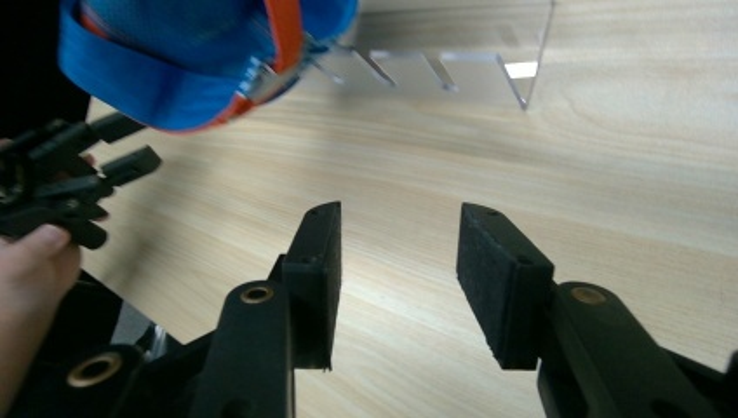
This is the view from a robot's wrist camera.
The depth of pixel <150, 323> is 1373mm.
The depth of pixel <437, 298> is 231mm.
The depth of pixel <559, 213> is 200mm.
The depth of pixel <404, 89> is 235mm.
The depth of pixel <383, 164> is 262mm.
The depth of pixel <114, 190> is 307mm.
